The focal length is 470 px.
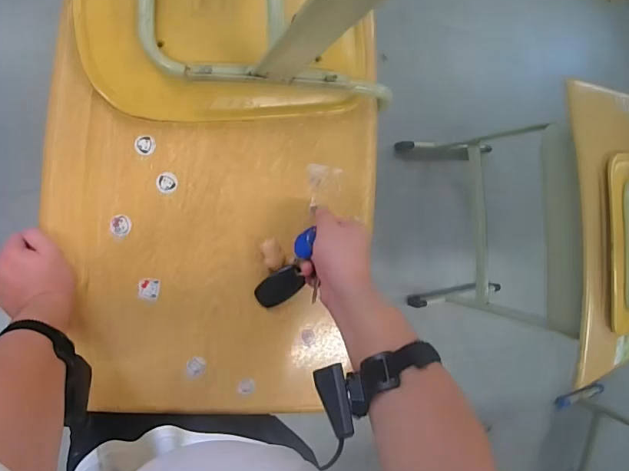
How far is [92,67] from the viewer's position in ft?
1.51

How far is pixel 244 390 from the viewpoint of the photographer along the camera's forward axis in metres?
0.56

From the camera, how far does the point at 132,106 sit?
48.8 cm

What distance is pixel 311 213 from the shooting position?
584mm

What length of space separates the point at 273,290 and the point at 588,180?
68.0cm

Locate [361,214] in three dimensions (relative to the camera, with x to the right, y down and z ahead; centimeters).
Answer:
(6.1, -2.7, 60.6)

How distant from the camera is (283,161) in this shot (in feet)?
1.89

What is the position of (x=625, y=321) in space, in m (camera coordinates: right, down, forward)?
(0.711, 0.154, 0.876)

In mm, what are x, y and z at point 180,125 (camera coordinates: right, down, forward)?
(-148, -129, 516)

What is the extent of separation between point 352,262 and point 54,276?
0.31m

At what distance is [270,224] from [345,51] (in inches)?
9.81

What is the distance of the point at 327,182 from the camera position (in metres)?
0.59

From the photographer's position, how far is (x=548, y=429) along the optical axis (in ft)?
7.09

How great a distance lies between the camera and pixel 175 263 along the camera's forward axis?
0.52 m

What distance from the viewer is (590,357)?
0.84 metres

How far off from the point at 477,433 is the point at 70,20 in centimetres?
58.8
